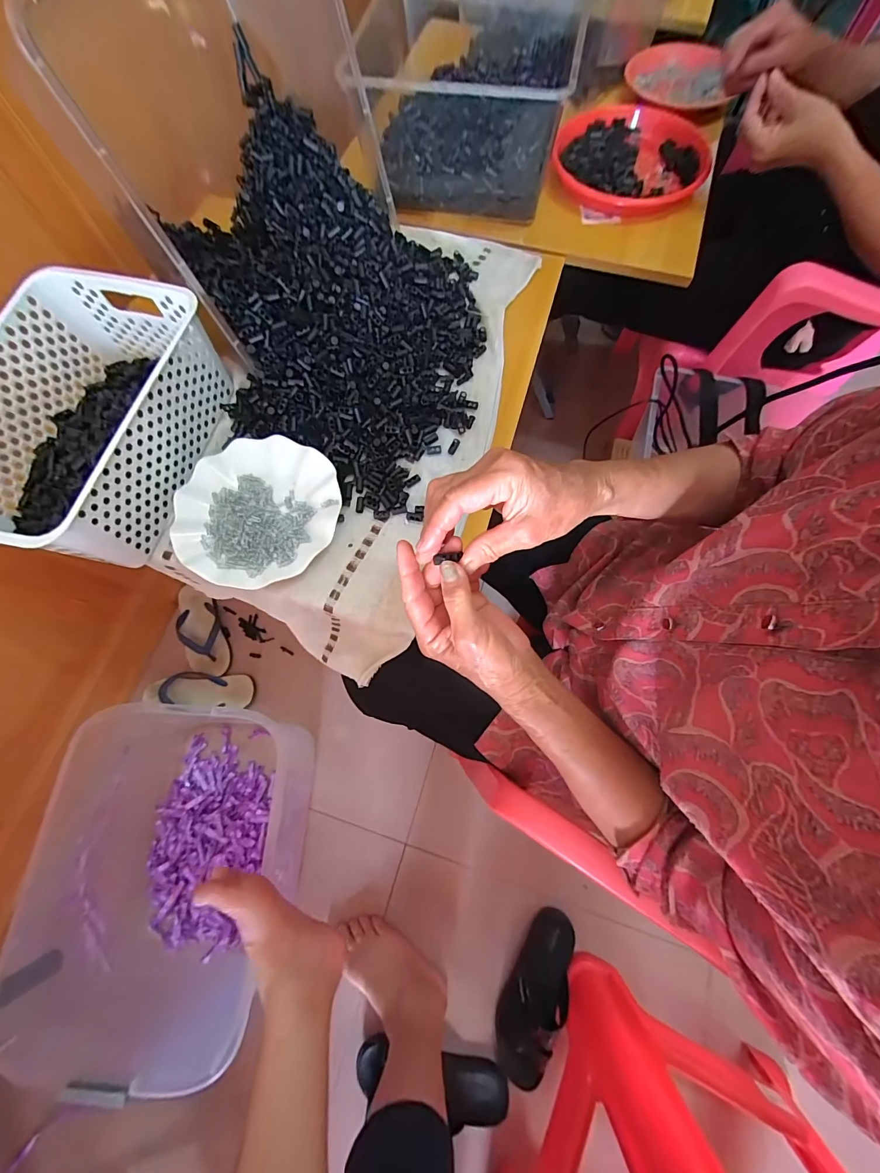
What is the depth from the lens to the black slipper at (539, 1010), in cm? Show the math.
Opposite edges: (568, 918), (504, 1074)
True size across the view ≈ 30.1 cm
Size in the image = sqrt((568 - 504)^2 + (1074 - 918)^2) = 169 px
Focal length ≈ 400 px
Depth = focal length * true size / size in the image = 400 * 30.1 / 169 = 71.2 cm
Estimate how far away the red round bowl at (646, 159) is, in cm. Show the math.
Opposite edges: (551, 159), (712, 159)
True size across the view ≈ 26.8 cm
Size in the image = 712 - 551 = 161 px
Depth = focal length * true size / size in the image = 400 * 26.8 / 161 = 66.6 cm
